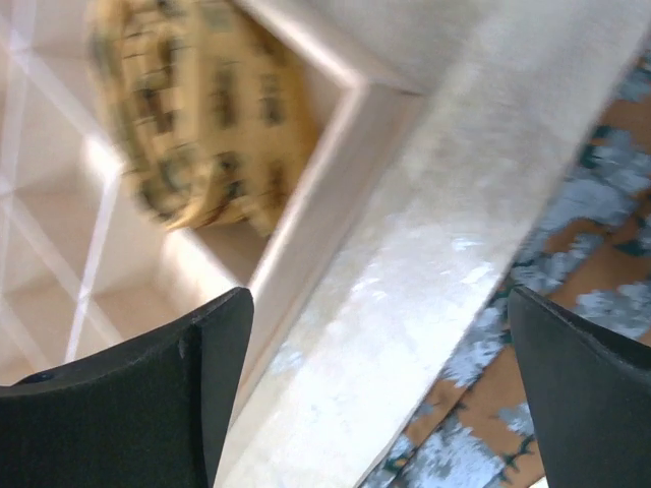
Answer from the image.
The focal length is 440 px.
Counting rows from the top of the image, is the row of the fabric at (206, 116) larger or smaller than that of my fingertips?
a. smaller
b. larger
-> a
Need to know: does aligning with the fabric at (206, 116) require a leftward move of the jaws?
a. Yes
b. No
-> a
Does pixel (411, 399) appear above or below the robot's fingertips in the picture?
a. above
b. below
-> b
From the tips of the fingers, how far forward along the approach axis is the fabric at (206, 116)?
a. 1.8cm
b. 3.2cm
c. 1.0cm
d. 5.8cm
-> d
